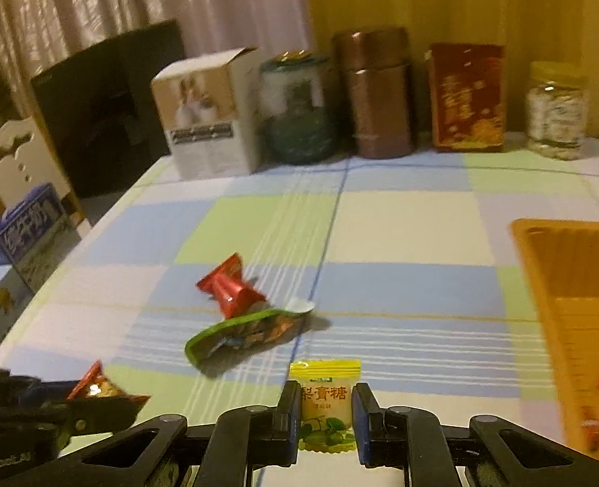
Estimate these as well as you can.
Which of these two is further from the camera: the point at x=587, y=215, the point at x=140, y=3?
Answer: The point at x=140, y=3.
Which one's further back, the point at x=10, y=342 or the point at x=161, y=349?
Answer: The point at x=10, y=342 is further.
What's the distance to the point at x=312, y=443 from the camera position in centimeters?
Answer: I'd say 12.1 cm.
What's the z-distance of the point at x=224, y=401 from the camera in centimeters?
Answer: Its depth is about 28.1 cm.
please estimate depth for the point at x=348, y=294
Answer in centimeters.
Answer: The depth is 35.3 cm.
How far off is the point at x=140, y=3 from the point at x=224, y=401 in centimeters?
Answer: approx 161.4 cm
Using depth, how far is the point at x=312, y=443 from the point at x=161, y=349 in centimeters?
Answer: My estimate is 25.4 cm.
